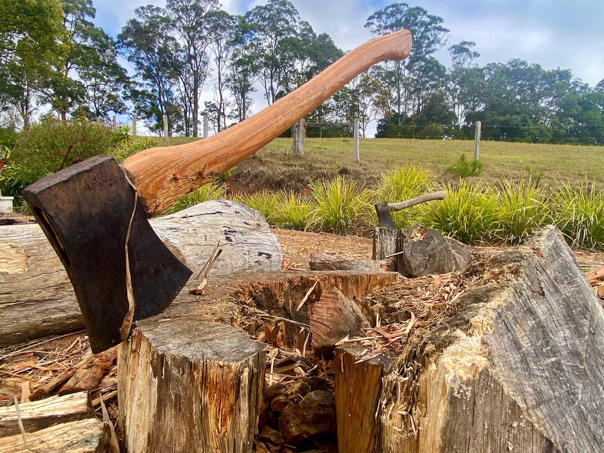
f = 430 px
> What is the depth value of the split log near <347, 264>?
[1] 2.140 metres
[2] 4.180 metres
[1] 2.140 metres
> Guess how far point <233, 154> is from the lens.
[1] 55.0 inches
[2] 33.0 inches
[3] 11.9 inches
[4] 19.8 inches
[1] 55.0 inches
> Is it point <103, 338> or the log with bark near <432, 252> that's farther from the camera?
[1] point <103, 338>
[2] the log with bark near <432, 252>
[2] the log with bark near <432, 252>
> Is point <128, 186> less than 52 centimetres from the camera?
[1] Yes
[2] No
[2] No
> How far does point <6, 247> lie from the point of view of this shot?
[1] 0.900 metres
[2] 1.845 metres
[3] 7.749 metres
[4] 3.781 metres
[2] 1.845 metres
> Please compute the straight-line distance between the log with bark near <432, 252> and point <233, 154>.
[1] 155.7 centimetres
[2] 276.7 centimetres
[1] 155.7 centimetres
